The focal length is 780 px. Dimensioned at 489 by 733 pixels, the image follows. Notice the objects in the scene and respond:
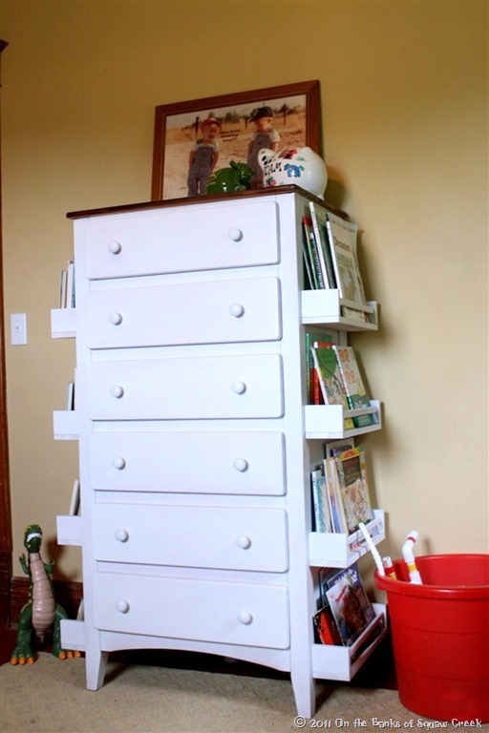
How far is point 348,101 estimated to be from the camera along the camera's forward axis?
2311 millimetres

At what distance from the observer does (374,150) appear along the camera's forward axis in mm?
2279

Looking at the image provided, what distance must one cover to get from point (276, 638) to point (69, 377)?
4.00ft

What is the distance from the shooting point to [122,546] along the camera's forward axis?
2.07 m

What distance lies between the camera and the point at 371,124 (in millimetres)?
2285

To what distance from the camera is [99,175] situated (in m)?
2.64

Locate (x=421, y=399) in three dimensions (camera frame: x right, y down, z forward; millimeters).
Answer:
(506, 94, 2230)

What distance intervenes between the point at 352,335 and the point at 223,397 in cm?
55

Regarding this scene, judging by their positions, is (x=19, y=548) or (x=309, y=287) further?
(x=19, y=548)

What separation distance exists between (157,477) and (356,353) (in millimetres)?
706

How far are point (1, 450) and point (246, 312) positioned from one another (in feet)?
4.27

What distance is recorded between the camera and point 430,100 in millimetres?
2213

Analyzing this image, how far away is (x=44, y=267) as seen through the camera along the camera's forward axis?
2734mm

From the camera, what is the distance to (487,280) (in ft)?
7.04

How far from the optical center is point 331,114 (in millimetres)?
2330

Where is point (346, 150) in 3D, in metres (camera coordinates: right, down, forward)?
(0.30, -0.64, 2.31)

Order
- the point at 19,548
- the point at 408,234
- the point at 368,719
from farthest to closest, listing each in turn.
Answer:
the point at 19,548
the point at 408,234
the point at 368,719

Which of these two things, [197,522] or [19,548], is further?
[19,548]

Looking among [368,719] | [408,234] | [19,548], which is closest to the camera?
[368,719]

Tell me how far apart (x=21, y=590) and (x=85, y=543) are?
29.5 inches

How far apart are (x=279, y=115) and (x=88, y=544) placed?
1.38 metres

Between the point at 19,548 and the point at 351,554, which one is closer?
the point at 351,554

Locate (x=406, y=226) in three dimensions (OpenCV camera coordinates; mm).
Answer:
(465, -402, 2242)
